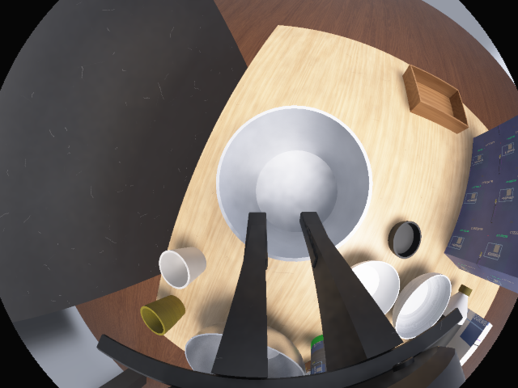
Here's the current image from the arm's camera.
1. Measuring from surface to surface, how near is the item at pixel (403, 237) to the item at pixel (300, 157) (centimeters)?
9
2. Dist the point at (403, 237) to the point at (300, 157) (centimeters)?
19
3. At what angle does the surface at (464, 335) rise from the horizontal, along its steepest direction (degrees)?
90
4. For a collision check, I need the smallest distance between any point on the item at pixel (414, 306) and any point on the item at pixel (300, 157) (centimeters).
15
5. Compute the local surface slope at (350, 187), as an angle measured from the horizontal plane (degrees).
88
